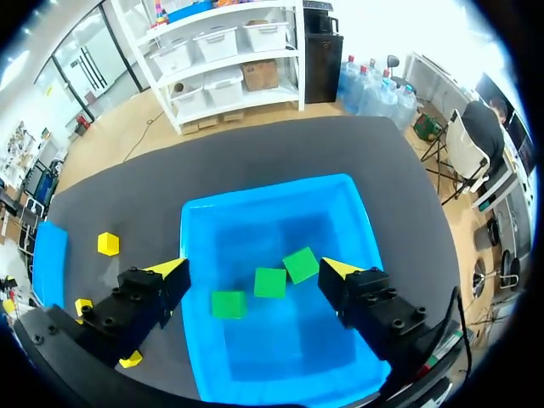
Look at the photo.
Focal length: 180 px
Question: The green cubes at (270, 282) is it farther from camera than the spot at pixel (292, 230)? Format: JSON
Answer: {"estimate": false}

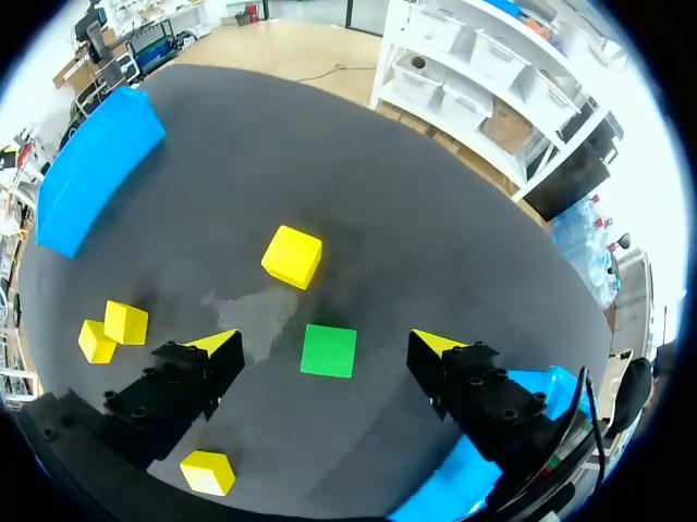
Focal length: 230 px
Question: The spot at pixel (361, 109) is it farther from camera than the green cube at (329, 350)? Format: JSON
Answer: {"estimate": true}

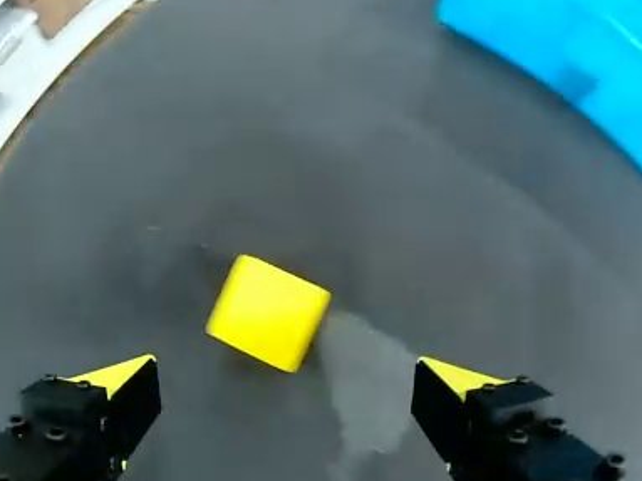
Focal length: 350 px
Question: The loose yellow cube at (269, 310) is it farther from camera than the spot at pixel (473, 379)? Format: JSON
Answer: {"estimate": true}

